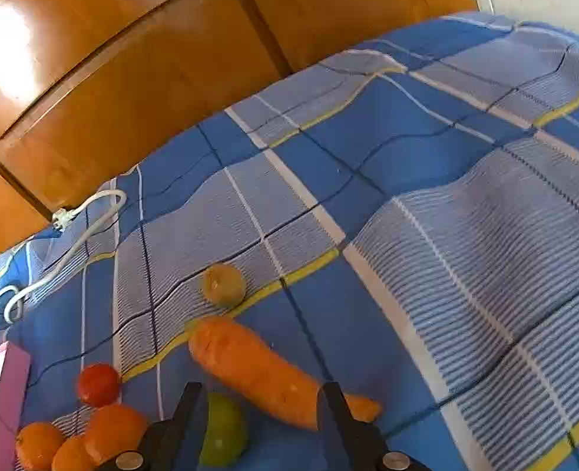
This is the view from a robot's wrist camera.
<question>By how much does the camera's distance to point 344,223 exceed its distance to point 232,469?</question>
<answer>0.084 metres.</answer>
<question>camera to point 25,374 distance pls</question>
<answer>0.250 metres.</answer>
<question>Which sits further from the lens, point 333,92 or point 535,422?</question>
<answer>Point 333,92.</answer>
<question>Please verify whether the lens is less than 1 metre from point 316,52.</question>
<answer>Yep.</answer>
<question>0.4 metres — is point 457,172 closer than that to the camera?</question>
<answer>Yep.</answer>
